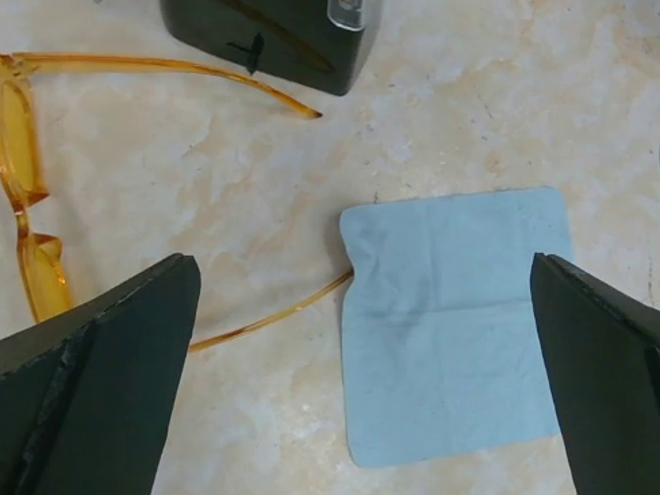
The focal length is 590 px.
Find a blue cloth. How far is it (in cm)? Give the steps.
Position in the image: (442, 363)
Edge pixels: (448, 196), (467, 451)
Apparent size = √((467 − 448)² + (451 − 196)²) = 256 px
True size ≈ 13.5 cm
Distance from the camera = focal length × true size / apparent size = 590 × 13.5 / 256 = 31.1 cm
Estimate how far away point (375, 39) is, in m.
0.330
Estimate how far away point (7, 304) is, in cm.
27.1
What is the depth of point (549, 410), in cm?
31.7
